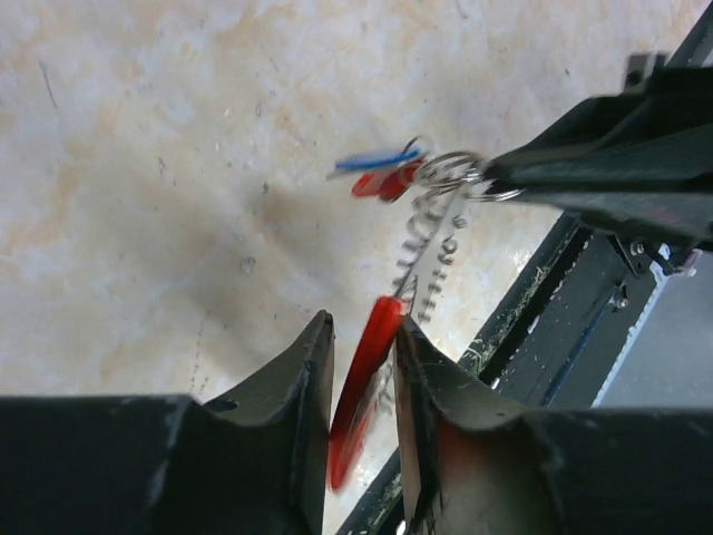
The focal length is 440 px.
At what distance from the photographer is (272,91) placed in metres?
0.24

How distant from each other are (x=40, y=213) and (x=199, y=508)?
20.5 centimetres

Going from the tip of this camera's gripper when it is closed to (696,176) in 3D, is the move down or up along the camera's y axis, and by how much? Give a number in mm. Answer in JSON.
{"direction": "up", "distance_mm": 50}

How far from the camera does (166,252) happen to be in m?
0.22

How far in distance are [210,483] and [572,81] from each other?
1.388 feet

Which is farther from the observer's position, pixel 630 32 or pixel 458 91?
pixel 630 32

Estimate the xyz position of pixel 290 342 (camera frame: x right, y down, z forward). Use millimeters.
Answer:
(-42, 44, 256)

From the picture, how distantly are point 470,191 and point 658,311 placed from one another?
0.41 metres

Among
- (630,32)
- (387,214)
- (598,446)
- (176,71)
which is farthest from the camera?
(630,32)

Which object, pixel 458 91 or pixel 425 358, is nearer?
pixel 425 358

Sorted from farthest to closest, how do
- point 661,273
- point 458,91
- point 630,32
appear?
1. point 661,273
2. point 630,32
3. point 458,91

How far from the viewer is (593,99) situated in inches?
7.30

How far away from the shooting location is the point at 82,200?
0.656ft

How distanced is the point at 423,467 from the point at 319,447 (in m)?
0.04

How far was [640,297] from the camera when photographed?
43.3cm

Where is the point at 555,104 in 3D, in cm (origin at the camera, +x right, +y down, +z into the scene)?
(16.2, -13.7, 36.1)

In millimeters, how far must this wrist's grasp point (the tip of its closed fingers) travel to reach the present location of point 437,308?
170

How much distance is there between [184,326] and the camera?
0.23 metres

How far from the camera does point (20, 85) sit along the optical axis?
18.6cm

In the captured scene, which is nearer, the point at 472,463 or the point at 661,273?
the point at 472,463

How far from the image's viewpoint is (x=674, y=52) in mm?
453

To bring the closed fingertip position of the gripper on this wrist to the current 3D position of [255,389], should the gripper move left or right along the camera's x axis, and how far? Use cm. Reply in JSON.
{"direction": "left", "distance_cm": 2.1}

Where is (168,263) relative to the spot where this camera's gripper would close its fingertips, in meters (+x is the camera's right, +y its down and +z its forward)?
(-0.099, -0.021, 0.071)

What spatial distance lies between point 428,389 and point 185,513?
0.06m

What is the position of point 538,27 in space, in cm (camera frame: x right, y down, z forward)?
(14.2, -19.3, 34.6)

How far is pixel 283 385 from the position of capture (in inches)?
3.35

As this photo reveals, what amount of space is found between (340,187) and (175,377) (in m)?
0.14
